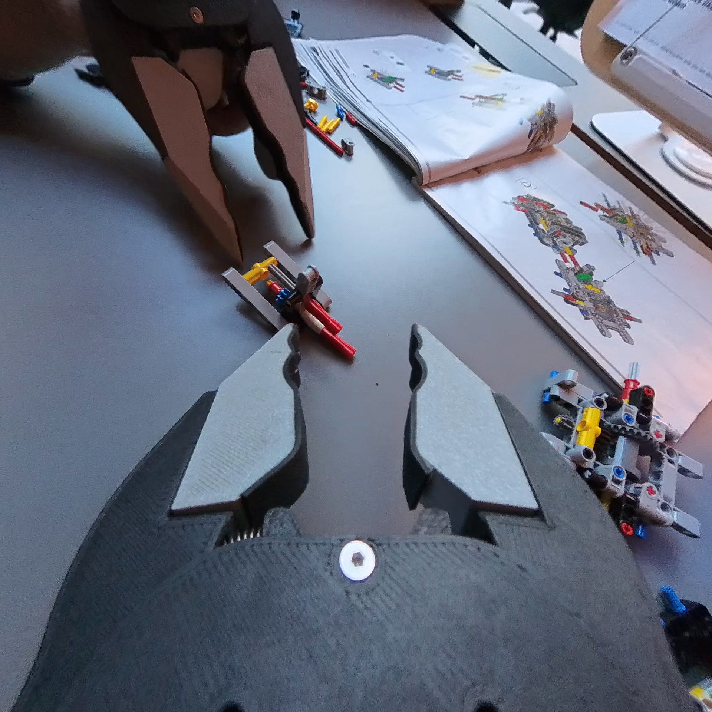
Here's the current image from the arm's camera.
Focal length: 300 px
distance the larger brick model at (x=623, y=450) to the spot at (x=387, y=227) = 21 cm
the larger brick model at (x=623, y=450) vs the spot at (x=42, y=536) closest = The spot at (x=42, y=536)
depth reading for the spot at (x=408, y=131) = 28 cm
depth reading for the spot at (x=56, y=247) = 19 cm
